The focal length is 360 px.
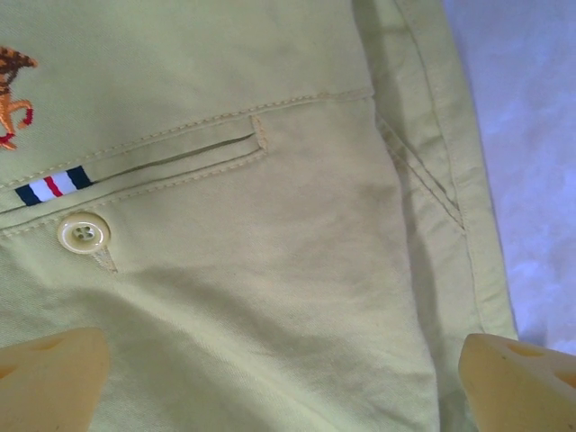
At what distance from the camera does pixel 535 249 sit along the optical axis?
0.662 ft

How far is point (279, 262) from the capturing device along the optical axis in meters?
0.151

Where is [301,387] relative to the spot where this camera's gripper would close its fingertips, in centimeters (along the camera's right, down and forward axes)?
(0.9, 4.5, 7.1)

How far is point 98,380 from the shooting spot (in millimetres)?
92

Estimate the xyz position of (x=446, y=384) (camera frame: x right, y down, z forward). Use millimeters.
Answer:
(104, 105, 221)

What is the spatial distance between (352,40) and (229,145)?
0.063m

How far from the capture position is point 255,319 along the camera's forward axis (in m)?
0.157

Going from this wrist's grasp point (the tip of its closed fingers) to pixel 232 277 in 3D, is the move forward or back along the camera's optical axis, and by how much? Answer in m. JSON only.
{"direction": "forward", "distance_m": 0.057}

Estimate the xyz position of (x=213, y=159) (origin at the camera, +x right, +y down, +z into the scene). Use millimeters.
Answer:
(-27, -23, 138)

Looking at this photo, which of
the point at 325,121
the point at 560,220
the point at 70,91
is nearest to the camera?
the point at 70,91

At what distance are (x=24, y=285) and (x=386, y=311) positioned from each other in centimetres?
15.3

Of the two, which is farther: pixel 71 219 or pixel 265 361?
pixel 265 361

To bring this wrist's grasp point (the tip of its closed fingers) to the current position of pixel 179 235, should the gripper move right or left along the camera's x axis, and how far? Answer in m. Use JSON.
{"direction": "left", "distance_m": 0.042}

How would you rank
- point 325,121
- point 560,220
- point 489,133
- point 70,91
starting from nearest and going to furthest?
point 70,91
point 325,121
point 489,133
point 560,220

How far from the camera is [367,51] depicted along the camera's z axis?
0.141 metres

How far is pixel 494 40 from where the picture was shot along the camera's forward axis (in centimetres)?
15.2

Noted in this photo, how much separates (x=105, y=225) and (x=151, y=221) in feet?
0.056

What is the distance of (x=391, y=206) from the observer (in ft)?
0.525

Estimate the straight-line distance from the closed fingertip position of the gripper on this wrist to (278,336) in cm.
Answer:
6.9

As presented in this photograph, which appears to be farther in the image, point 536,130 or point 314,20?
point 536,130

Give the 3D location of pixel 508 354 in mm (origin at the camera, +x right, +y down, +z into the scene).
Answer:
(51, 30, 78)

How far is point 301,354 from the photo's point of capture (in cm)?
16.3

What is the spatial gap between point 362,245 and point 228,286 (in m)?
0.061

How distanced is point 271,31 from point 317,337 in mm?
130

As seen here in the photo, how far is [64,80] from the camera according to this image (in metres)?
0.119

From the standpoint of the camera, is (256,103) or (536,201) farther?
(536,201)

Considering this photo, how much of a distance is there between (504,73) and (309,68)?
0.093 m
